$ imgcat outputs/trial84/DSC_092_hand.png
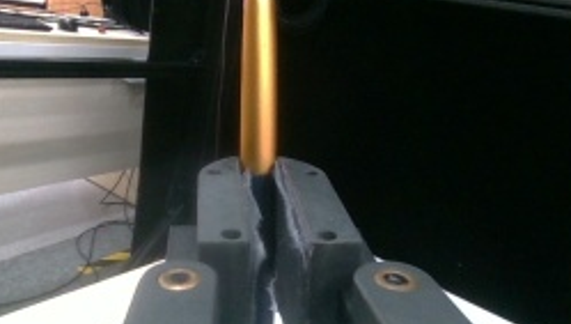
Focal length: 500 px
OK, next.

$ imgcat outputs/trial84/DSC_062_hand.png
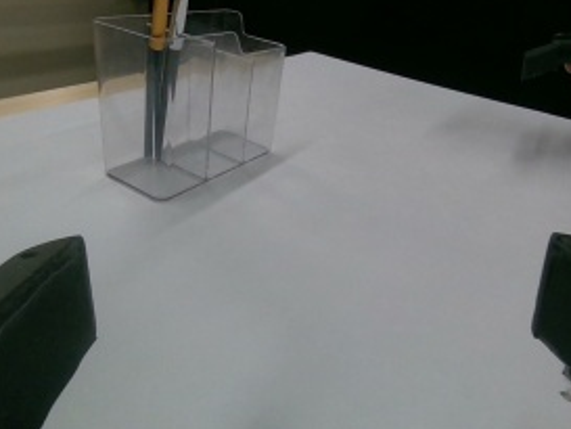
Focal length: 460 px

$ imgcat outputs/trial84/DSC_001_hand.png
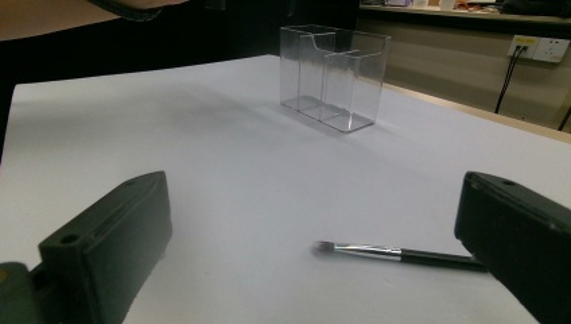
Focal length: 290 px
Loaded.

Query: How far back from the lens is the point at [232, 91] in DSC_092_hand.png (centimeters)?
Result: 145
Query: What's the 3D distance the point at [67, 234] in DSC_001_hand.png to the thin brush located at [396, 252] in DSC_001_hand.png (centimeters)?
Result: 17
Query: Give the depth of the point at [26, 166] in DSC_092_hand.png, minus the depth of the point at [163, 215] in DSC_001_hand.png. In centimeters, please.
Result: 140
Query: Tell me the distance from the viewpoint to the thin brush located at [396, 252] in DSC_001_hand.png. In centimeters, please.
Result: 18
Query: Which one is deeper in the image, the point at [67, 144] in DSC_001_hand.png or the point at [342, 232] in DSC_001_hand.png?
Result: point at [67, 144] in DSC_001_hand.png
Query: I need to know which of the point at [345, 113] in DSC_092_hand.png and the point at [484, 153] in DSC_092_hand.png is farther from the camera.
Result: point at [345, 113] in DSC_092_hand.png
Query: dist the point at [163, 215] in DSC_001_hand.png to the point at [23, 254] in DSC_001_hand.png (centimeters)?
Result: 17
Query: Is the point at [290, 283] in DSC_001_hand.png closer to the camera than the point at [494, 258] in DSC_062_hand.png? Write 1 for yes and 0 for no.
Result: 1
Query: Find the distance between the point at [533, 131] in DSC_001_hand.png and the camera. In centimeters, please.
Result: 40
